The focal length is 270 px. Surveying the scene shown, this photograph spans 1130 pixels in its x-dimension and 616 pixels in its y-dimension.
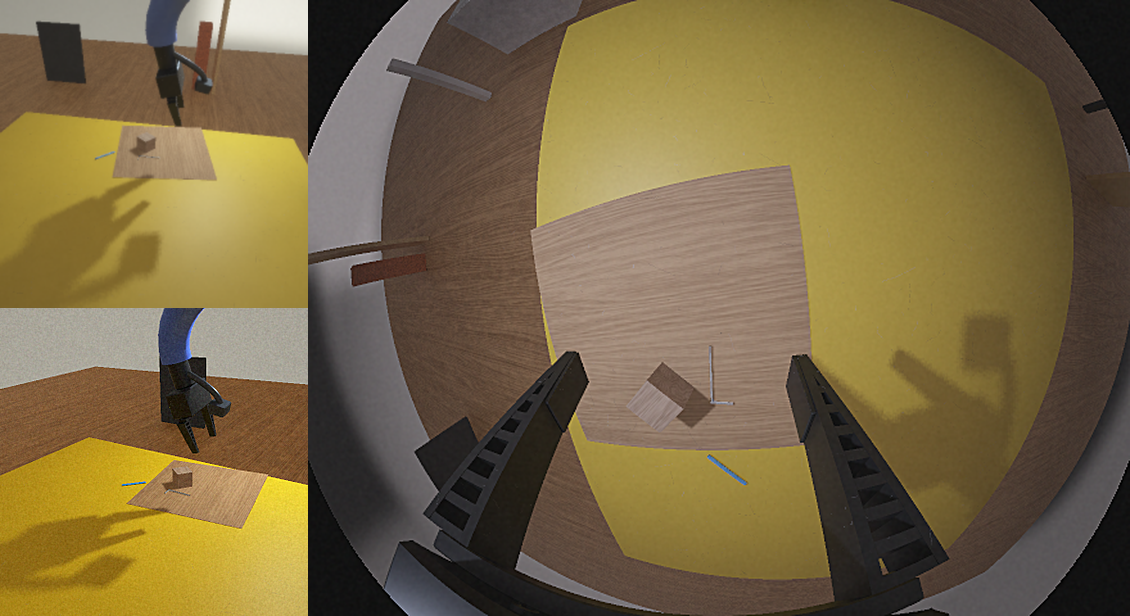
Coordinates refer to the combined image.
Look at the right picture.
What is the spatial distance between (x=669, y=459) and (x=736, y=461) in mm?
87

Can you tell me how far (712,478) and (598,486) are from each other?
21.0 cm

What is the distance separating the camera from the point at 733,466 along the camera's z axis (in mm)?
298

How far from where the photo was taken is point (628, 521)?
0.37 meters

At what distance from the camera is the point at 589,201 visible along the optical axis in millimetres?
253

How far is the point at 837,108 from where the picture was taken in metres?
0.20

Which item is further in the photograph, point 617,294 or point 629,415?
point 629,415

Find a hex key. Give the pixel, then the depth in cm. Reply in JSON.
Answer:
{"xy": [712, 390], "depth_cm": 27.3}

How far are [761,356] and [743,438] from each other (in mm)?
105

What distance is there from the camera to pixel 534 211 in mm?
978

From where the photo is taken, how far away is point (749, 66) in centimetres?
19.7

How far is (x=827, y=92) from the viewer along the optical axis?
19.3cm

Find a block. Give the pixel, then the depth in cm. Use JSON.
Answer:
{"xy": [661, 399], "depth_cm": 23.8}

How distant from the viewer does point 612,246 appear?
0.26 meters

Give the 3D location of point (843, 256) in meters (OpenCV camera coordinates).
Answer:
(0.113, -0.048, 0.229)

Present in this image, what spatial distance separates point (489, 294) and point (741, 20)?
5.284 ft

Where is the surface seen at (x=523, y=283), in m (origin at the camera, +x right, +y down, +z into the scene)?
(-0.935, -0.113, 1.065)

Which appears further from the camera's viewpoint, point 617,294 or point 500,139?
point 500,139
